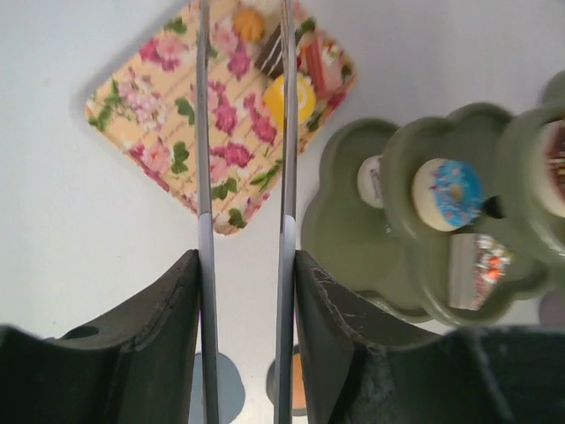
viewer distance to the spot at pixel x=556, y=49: 718 mm.
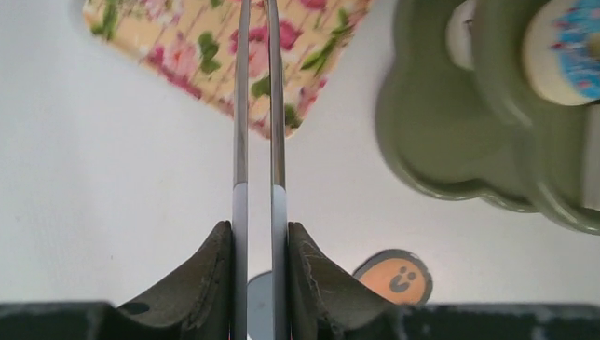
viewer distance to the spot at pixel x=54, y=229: 354 mm.
